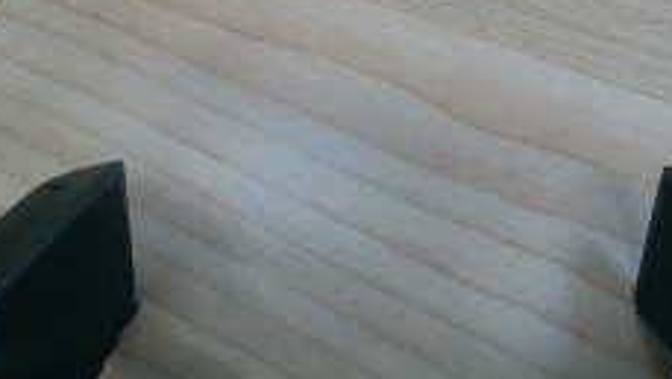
Depth to point <324, 57>, please. Report lengths in cm. No need to be exact. Write numbers in words. -> Thirteen centimetres.
From where the camera is, is point <603, 286> the more distant one compared to point <377, 24>? Answer yes or no. -> No.
Estimate how far from the lens point <400, 66> is. Report lengths in cm. No need to be exact. Write numbers in words. -> Twelve centimetres.
What's the length of the vector from point <500, 336> to point <400, 66> in cm? No need to be exact. Write numbers in words. -> Five centimetres.
